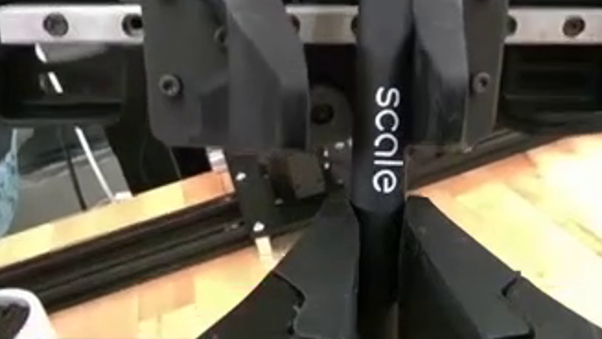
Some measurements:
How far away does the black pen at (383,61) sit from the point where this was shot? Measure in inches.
~4.0 in
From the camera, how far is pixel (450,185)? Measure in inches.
~21.6 in
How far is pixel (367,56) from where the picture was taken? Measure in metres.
~0.102 m
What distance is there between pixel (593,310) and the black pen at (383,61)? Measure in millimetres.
~340 mm
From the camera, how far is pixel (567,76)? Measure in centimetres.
~17.5 cm
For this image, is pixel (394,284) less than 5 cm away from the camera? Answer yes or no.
no
